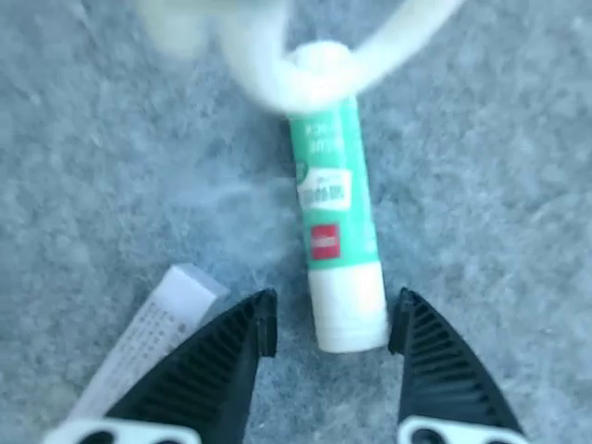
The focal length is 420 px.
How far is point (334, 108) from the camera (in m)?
0.129
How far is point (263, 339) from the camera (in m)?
0.114
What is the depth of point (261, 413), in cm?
13.7
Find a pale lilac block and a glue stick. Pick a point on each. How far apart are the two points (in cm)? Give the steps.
Pale lilac block: at (153, 334), depth ≈ 12.6 cm
Glue stick: at (333, 213), depth ≈ 12.6 cm
Difference in the image plane ≈ 6.5 cm
Depth difference = 12.6 - 12.6 = 0.0 cm
Straight-line distance = √(difference in the image plane² + depth difference²) = √(6.5² + 0.0²) = 6.5 cm
